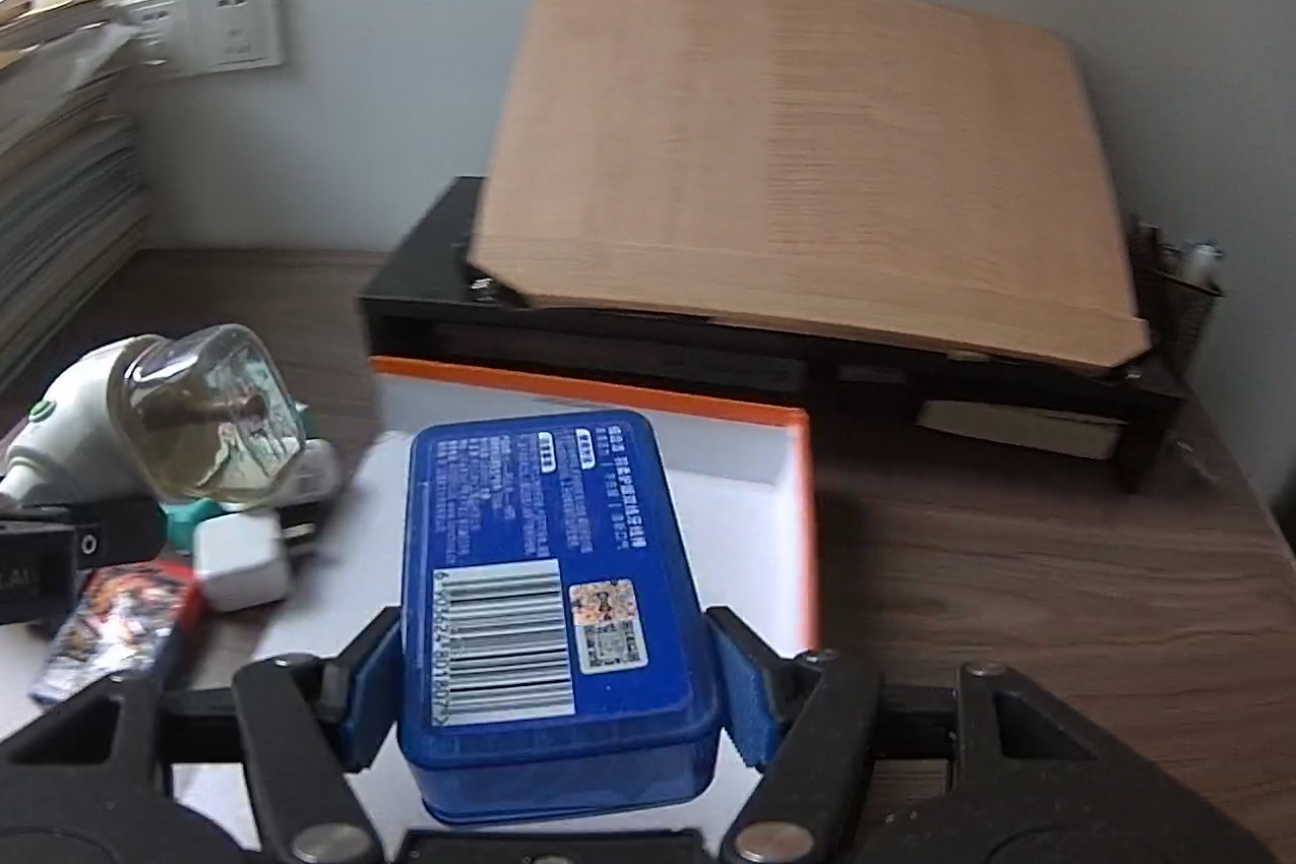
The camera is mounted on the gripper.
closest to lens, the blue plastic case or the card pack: the blue plastic case
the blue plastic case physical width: 5 cm
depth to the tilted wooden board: 39 cm
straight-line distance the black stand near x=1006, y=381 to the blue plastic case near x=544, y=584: 33 cm
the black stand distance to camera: 35 cm
